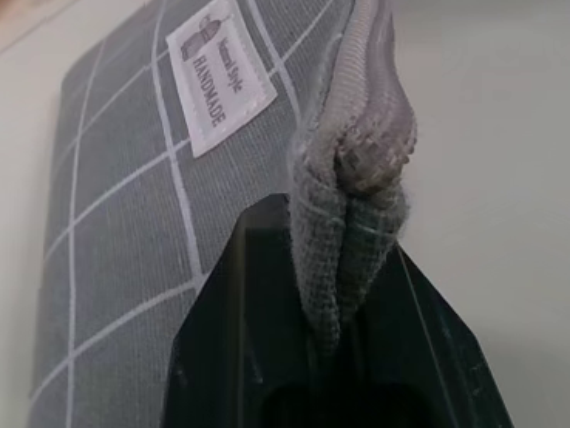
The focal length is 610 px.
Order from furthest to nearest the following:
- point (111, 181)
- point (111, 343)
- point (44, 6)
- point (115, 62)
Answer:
1. point (44, 6)
2. point (115, 62)
3. point (111, 181)
4. point (111, 343)

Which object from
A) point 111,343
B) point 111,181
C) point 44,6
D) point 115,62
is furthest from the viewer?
point 44,6

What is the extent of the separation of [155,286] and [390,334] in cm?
7.3

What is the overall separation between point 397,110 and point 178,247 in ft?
0.235

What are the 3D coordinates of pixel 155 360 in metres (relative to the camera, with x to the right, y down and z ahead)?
(-0.024, 0.028, 0.116)

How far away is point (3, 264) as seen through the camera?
188 mm

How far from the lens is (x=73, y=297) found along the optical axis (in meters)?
0.143

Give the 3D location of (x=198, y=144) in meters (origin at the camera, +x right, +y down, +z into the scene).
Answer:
(-0.020, -0.016, 0.140)

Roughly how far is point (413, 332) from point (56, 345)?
102 millimetres

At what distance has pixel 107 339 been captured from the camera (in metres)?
0.127

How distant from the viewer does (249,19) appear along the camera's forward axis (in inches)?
6.01

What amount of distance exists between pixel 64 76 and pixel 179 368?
223 mm

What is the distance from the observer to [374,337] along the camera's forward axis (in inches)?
2.47

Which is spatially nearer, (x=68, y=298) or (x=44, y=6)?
(x=68, y=298)

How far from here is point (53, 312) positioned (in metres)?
0.147

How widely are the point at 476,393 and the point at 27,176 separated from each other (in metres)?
0.196

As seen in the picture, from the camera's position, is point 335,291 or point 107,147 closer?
point 335,291

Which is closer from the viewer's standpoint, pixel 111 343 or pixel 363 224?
pixel 363 224

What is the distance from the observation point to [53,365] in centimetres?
13.7

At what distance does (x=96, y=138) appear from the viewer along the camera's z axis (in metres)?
0.177

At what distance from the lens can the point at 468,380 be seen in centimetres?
6.2

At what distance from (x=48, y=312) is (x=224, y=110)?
0.219 feet

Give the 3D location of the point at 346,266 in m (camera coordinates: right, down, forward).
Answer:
(0.006, 0.005, 0.065)
